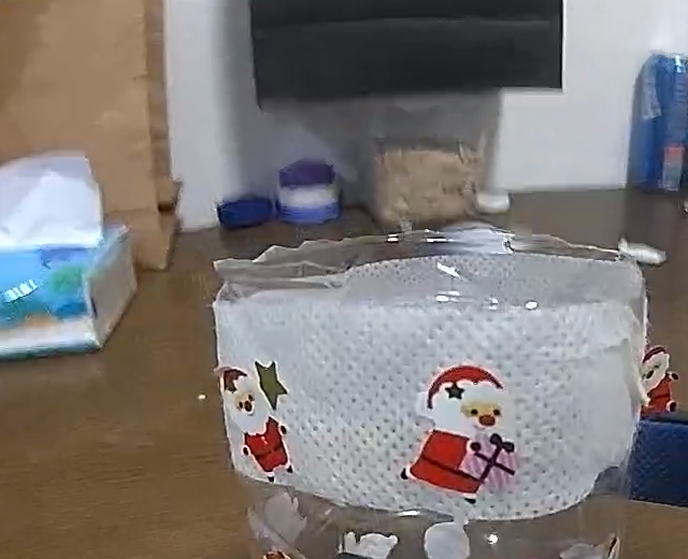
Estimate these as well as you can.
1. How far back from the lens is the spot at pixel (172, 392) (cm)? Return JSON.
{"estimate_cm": 35.3}
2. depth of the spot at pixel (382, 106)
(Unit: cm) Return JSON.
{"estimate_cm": 58.7}
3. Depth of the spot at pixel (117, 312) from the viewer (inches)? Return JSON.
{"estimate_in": 17.6}
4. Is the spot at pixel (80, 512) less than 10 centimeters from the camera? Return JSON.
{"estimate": false}
